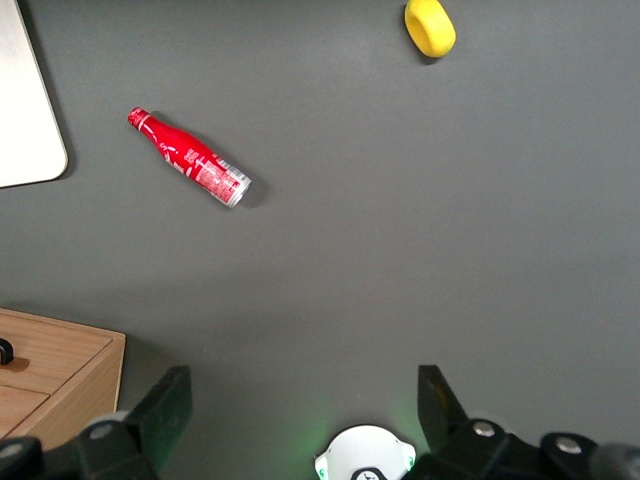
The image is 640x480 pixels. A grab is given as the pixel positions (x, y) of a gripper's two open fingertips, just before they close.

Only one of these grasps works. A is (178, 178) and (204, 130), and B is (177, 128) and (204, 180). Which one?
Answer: A

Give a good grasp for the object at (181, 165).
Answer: [[176, 174], [202, 133]]

